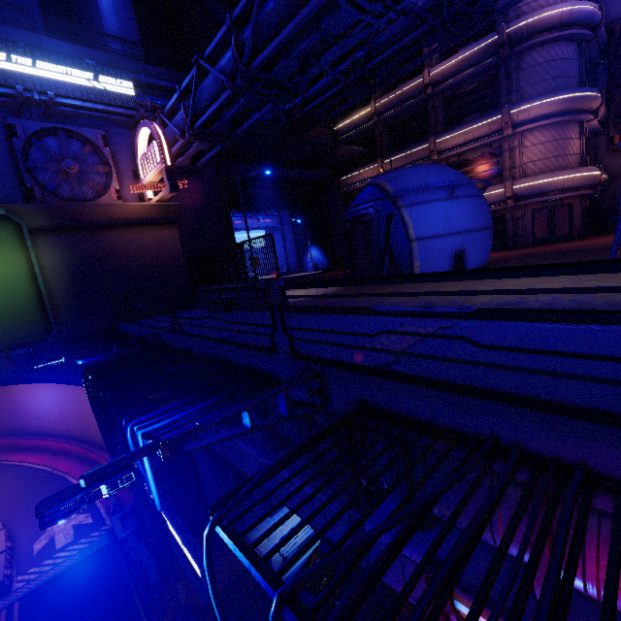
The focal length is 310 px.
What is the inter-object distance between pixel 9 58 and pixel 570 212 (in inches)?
1275

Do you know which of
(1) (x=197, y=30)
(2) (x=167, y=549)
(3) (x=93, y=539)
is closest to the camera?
(2) (x=167, y=549)

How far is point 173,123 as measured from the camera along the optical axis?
16375 mm

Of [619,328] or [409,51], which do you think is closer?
[619,328]

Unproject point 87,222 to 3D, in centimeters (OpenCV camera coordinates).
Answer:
(-1048, -413, 1461)

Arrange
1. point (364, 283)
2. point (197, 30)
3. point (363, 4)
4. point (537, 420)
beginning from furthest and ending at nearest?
point (197, 30) > point (363, 4) > point (364, 283) > point (537, 420)

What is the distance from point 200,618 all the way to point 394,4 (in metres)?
23.9

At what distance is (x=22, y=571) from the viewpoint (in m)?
17.6

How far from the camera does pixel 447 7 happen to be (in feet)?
42.7

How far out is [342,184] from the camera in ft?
103

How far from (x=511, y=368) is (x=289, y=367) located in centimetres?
320

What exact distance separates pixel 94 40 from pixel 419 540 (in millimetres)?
33850

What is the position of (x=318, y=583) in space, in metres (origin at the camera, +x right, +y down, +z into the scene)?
(0.35, 11.47, 13.04)

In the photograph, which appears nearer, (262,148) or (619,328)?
(619,328)

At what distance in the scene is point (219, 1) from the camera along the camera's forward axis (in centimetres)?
2592

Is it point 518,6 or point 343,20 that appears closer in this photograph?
point 343,20

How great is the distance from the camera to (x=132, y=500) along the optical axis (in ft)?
71.6

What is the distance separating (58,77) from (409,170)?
16915mm

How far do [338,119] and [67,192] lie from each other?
24.7 metres

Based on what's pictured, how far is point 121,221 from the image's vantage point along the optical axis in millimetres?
15555

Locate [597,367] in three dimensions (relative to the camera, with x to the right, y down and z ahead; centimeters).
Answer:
(335, 66, 363)

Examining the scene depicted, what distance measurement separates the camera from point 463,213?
520 inches

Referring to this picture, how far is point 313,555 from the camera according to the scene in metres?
14.1
